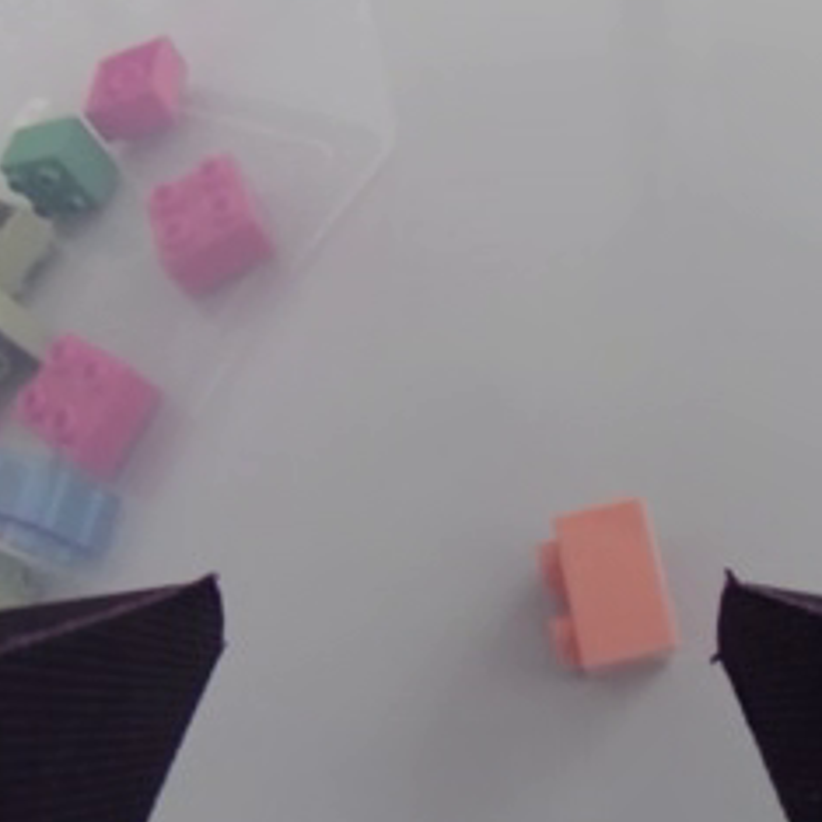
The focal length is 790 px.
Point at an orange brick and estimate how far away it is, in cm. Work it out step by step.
Location: (606, 585)
Opposite edges: (590, 508), (620, 669)
Size in the image = sqrt((620 - 590)^2 + (669 - 508)^2) = 164 px
True size: about 3.3 cm
Depth = focal length * true size / size in the image = 790 * 3.3 / 164 = 15.9 cm
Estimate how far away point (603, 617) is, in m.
0.15
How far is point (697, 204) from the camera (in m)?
0.22
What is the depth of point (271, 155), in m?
0.26
